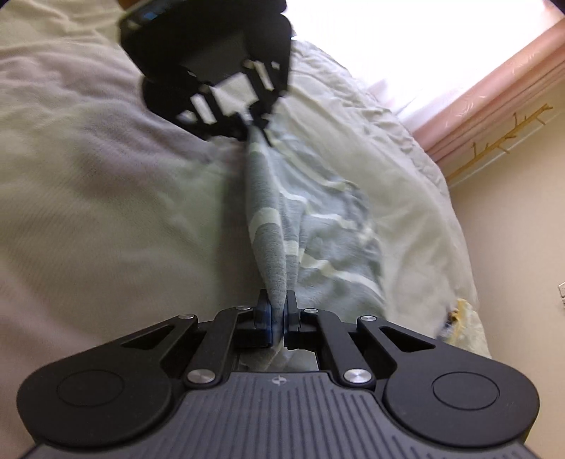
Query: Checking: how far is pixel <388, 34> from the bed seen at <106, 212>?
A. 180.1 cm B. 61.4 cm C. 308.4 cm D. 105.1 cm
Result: A
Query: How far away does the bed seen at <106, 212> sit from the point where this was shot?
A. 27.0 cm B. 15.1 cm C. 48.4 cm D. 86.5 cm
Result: B
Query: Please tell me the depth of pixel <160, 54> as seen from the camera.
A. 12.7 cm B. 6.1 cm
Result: A
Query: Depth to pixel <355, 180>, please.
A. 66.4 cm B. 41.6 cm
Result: B
